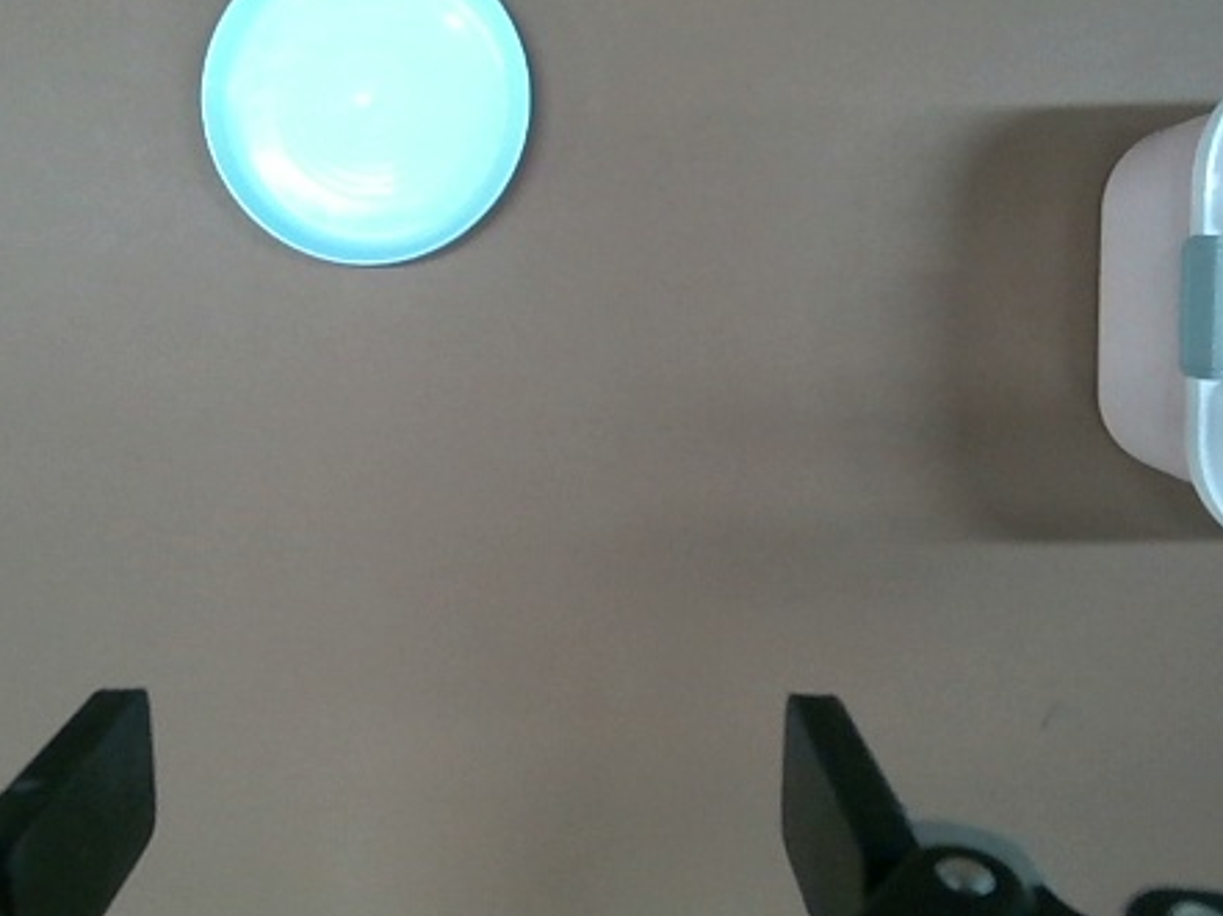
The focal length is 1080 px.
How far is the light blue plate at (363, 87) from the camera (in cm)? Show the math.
Real size: about 18.6 cm
Edge pixels: (203, 98), (529, 98)
Size in the image = 529 - 203 = 326 px
Depth = focal length * real size / size in the image = 1080 * 18.6 / 326 = 61.6 cm
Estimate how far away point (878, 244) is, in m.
0.628
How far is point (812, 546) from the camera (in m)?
0.639
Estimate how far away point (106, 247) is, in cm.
62.6
